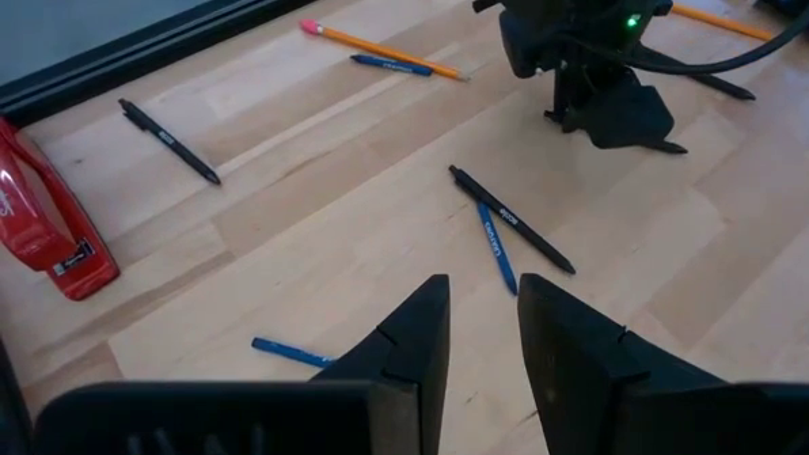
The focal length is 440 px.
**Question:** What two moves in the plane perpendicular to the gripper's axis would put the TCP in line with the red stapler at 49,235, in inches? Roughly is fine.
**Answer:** 11 in to the left and 2 in down.

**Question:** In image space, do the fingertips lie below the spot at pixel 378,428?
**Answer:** No.

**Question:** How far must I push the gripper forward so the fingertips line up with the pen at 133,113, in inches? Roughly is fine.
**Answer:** 13 in.

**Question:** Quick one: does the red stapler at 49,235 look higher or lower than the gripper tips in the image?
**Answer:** Higher.

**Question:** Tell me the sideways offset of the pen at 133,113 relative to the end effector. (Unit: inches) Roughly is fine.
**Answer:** 12 in to the left.

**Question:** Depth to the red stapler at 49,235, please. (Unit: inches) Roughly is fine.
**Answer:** 12 in.

